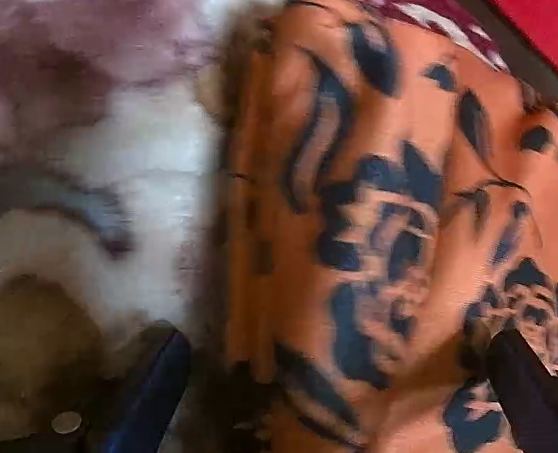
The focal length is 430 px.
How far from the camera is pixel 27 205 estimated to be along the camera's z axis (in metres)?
0.090

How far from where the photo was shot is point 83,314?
0.095 metres

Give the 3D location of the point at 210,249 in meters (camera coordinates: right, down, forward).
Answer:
(-0.020, 0.007, 0.126)

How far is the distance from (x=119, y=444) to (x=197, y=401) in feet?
0.132

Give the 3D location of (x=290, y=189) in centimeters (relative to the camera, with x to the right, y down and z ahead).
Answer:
(0.3, -0.9, 10.7)

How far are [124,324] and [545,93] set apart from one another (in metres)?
0.468

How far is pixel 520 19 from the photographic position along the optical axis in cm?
33.2

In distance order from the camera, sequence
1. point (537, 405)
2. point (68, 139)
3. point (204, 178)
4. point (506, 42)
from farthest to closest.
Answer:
point (506, 42) → point (204, 178) → point (68, 139) → point (537, 405)

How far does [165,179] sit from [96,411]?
6.7 cm

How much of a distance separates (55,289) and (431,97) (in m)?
0.112

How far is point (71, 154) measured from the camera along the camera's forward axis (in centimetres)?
10.1

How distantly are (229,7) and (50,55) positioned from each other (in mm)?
78

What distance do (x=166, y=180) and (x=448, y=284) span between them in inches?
3.26

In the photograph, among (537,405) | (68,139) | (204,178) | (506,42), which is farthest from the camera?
(506,42)

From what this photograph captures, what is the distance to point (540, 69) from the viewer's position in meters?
0.373

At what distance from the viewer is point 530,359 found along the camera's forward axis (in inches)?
3.47

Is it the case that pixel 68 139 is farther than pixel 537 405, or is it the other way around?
pixel 68 139

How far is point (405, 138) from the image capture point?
10.8cm

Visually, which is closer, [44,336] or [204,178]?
[44,336]

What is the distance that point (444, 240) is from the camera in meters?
0.110

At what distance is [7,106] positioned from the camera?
0.293 ft

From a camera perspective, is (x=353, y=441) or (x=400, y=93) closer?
(x=353, y=441)

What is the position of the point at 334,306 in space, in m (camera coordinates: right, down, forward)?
(0.012, 0.018, 0.094)
